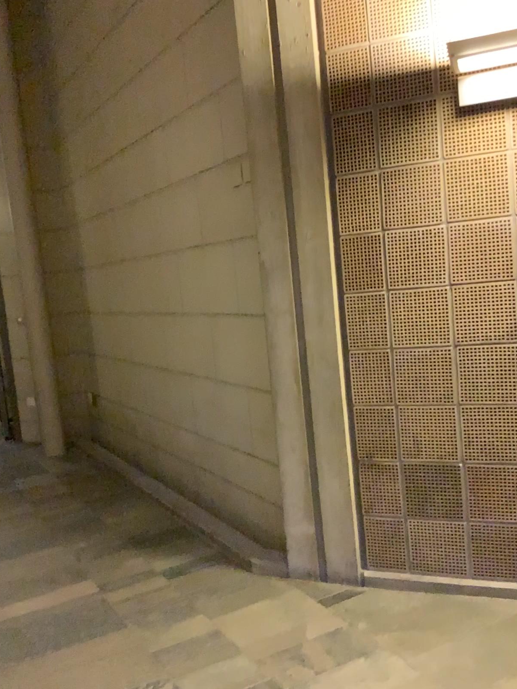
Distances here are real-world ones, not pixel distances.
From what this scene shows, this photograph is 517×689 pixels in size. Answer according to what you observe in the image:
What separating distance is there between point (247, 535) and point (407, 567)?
3.65 ft

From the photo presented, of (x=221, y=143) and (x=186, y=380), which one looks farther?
(x=186, y=380)

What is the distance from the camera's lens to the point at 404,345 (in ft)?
9.69

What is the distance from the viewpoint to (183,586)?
128 inches

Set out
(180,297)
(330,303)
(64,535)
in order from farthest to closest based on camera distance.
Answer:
1. (180,297)
2. (64,535)
3. (330,303)

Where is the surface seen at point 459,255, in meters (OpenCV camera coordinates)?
(0.82, -0.36, 2.82)

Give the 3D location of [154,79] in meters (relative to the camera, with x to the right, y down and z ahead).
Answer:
(-0.66, -1.68, 4.30)

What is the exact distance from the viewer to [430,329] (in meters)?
2.90

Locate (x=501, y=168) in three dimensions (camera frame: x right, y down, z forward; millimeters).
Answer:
(950, -688, 2711)

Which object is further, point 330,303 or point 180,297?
point 180,297

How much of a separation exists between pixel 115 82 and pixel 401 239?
9.72ft

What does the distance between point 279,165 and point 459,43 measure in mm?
866

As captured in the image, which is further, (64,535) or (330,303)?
(64,535)

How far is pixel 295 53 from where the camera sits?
2.90m

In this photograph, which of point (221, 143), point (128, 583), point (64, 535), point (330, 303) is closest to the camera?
point (330, 303)

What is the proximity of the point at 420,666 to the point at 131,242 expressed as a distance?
3.48 metres

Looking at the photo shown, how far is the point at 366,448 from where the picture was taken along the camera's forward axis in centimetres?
307

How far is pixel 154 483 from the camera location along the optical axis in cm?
487

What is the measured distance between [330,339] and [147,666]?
151cm

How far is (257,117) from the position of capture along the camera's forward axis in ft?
9.85

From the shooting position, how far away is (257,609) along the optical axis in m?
2.97

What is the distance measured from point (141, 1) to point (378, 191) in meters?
2.44

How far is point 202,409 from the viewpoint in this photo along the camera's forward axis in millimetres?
4311
